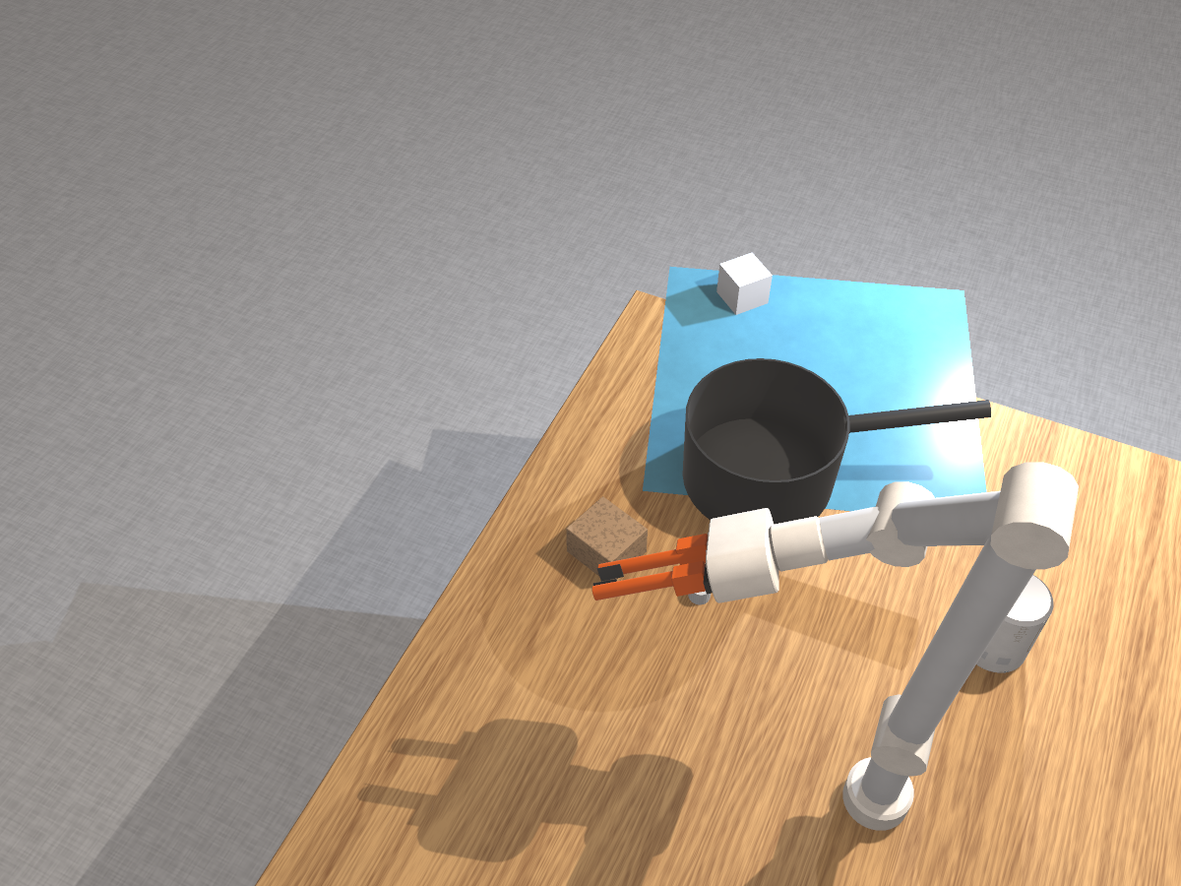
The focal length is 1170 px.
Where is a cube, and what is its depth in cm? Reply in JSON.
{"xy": [744, 284], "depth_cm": 167.2}
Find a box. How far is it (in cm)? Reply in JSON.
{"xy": [605, 536], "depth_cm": 140.1}
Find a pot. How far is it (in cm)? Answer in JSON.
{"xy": [778, 438], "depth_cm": 155.6}
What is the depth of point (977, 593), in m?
0.90
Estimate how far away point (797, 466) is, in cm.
152.6
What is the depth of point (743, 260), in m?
1.70
